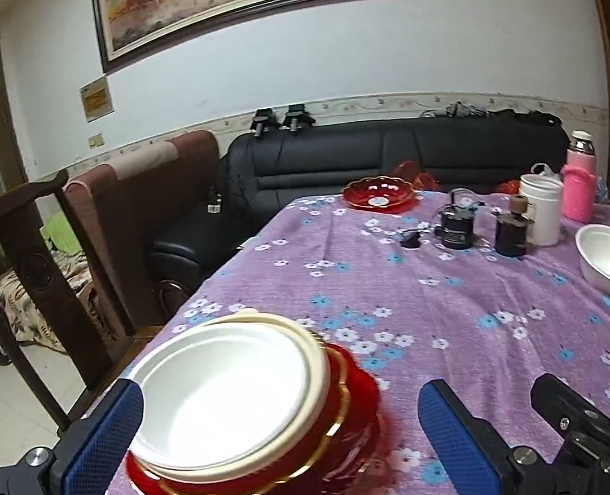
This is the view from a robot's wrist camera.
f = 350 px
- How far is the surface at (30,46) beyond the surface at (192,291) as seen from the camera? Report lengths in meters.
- 0.47 meters.
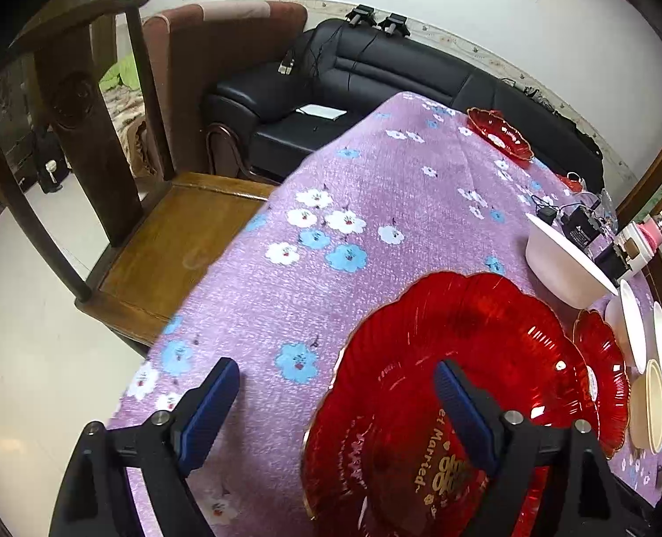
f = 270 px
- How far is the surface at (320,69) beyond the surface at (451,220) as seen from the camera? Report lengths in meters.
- 0.88 meters.
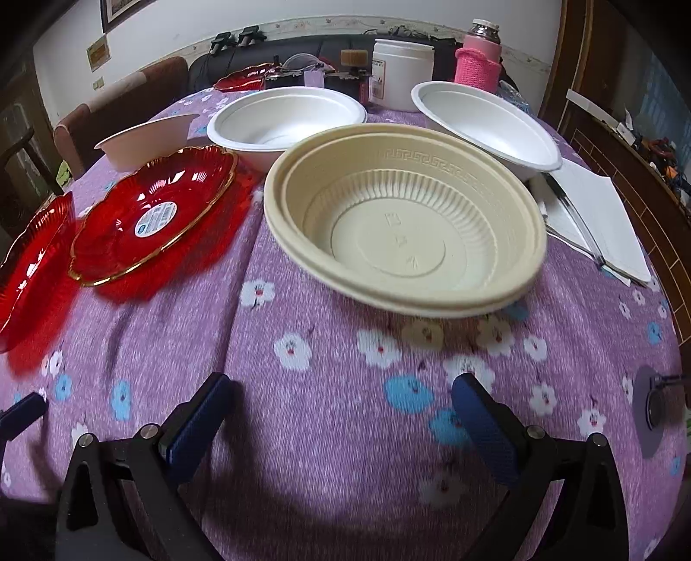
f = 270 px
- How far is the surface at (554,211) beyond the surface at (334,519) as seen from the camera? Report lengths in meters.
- 0.10 meters.
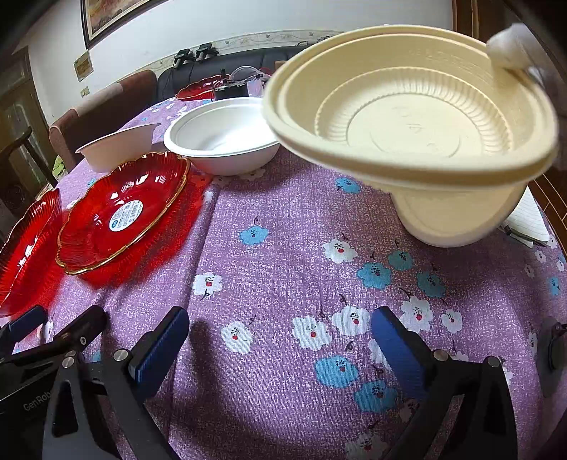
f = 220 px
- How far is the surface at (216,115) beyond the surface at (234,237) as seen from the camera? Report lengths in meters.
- 0.07 meters.
